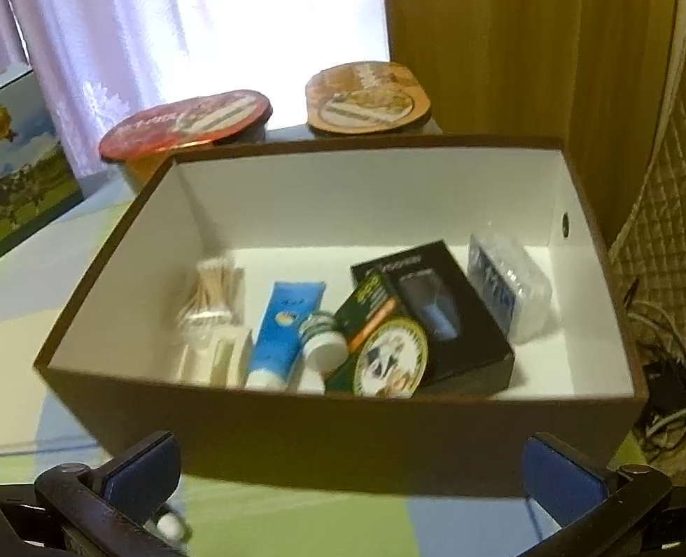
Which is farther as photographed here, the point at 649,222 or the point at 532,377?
the point at 649,222

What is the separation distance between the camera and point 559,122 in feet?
2.549

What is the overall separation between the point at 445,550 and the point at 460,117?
0.625 meters

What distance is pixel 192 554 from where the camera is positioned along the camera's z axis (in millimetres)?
297

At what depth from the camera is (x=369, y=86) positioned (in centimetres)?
56.2

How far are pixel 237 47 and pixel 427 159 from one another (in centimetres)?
115.0

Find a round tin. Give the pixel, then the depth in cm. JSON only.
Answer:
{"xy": [388, 356], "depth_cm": 33.9}

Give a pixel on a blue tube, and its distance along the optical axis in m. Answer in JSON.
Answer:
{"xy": [283, 332], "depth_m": 0.406}

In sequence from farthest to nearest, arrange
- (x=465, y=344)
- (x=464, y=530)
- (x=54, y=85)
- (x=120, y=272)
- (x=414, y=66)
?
(x=54, y=85) > (x=414, y=66) > (x=120, y=272) > (x=465, y=344) > (x=464, y=530)

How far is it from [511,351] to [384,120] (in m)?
0.267

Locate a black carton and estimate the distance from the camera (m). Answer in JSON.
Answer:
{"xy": [444, 311], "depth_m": 0.361}

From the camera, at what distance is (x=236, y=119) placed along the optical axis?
1.760 feet

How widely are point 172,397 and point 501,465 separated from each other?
0.181 metres

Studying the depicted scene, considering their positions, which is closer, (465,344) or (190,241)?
(465,344)

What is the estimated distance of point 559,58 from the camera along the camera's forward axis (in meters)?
0.700

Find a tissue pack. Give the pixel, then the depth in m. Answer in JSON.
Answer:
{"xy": [507, 276], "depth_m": 0.367}

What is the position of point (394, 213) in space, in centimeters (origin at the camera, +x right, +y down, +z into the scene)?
(4.5, -5.7, 45.6)

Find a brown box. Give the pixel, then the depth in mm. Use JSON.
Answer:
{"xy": [353, 429], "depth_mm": 254}

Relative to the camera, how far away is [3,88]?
0.489m

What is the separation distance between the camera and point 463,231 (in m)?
0.459

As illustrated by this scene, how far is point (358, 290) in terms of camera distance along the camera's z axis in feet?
1.280

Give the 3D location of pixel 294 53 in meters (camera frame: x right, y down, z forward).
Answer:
(-0.140, -0.647, 1.406)
